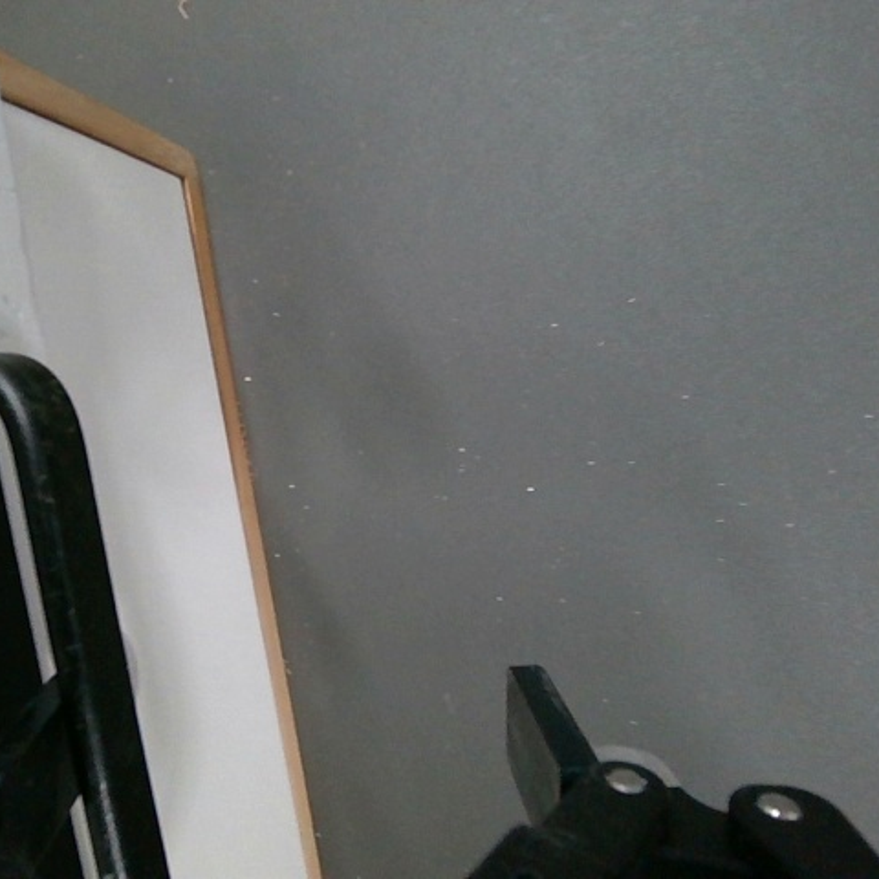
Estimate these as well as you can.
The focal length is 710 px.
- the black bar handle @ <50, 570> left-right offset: left: 4 centimetres
